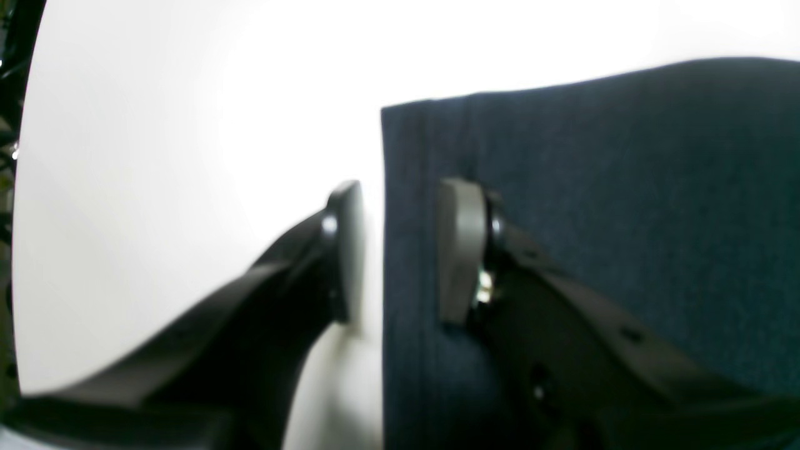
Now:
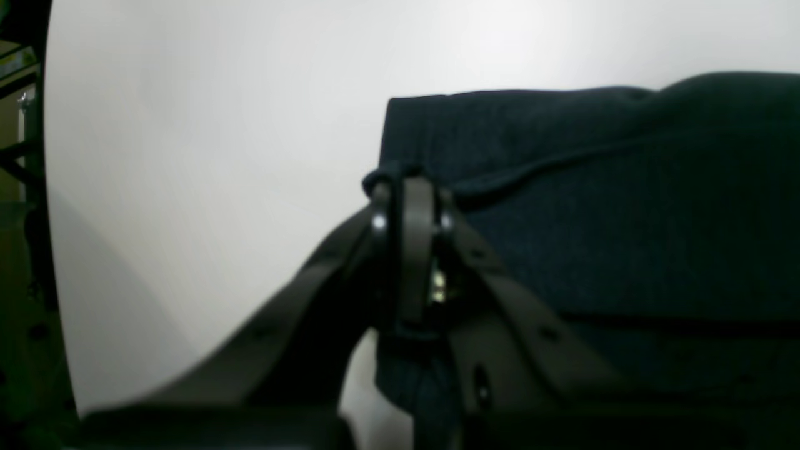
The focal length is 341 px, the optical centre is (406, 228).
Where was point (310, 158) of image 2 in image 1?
out of view
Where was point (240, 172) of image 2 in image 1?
out of view
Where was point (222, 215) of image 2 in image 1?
out of view
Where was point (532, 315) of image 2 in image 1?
on the gripper
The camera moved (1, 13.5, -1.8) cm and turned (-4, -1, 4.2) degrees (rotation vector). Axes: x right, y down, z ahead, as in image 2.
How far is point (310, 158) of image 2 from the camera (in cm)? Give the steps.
Match in image 1: out of view, so can't triangulate
Estimated depth ≈ 15.8 cm
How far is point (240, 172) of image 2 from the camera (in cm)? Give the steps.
Match in image 1: out of view, so can't triangulate
Estimated depth ≈ 16.9 cm
